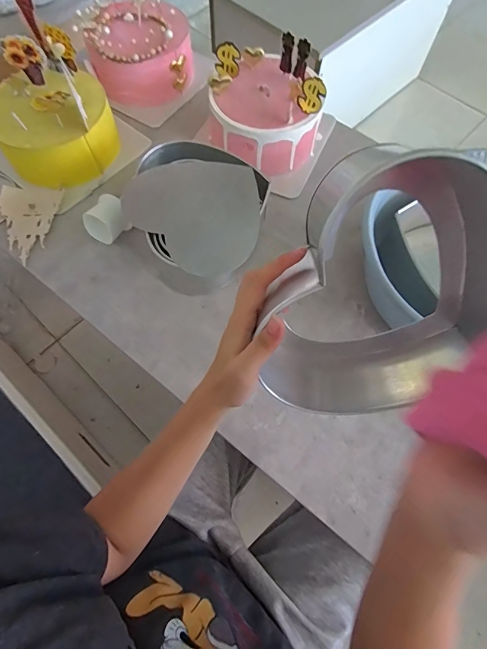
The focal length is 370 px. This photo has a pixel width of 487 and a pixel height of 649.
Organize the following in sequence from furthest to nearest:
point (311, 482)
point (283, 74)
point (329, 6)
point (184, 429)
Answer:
point (329, 6), point (283, 74), point (311, 482), point (184, 429)

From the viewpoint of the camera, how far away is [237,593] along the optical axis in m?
0.42

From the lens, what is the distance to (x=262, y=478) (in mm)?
773

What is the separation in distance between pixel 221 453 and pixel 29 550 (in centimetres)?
29.9

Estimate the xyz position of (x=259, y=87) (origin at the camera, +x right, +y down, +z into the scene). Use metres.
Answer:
(0.025, -0.364, 0.573)

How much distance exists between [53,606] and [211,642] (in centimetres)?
15.0

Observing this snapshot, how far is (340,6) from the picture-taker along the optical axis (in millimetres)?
1144

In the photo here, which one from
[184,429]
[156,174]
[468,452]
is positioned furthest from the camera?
[156,174]

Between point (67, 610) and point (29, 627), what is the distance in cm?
3.1

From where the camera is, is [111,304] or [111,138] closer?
[111,304]

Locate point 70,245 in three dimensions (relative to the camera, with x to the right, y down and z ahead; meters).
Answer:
(-0.259, -0.118, 0.558)

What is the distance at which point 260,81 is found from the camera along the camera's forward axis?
0.58 m

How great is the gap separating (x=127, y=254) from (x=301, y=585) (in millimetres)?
487

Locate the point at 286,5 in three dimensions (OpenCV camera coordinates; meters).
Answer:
(0.132, -0.982, 1.146)

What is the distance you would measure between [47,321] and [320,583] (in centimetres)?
91.5

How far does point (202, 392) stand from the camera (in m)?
0.32

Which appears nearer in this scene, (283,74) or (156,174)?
(156,174)

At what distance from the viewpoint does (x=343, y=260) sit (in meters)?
0.55

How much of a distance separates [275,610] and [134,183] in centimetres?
55.9

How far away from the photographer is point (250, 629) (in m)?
0.38

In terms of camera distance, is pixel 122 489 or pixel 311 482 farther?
pixel 311 482

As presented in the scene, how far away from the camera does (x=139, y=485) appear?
0.33m

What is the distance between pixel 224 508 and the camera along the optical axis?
51.6cm
